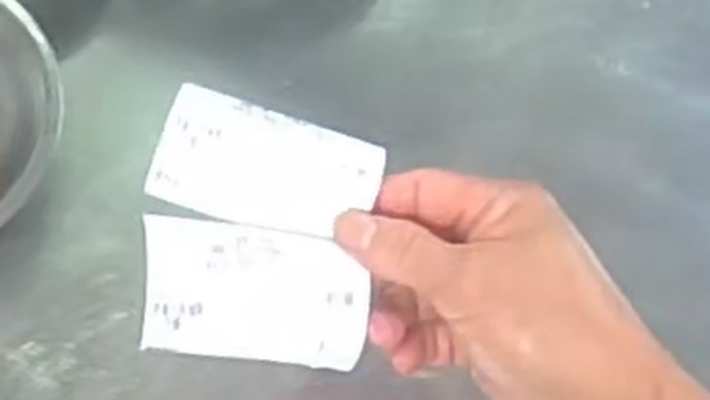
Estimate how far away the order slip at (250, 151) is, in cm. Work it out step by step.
Edge pixels: (160, 136), (372, 208)
Actual span ≈ 8.0 cm
Span in pixels = √((372 - 160)² + (208 - 136)²) = 224 px
Focal length ≈ 1200 px
Depth = focal length × actual span / span in pixels = 1200 × 8.0 / 224 = 42.9 cm
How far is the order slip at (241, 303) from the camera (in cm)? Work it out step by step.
Edge pixels: (144, 281), (369, 308)
Actual span ≈ 7.8 cm
Span in pixels = √((369 - 144)² + (308 - 281)²) = 227 px
Depth = focal length × actual span / span in pixels = 1200 × 7.8 / 227 = 41.2 cm
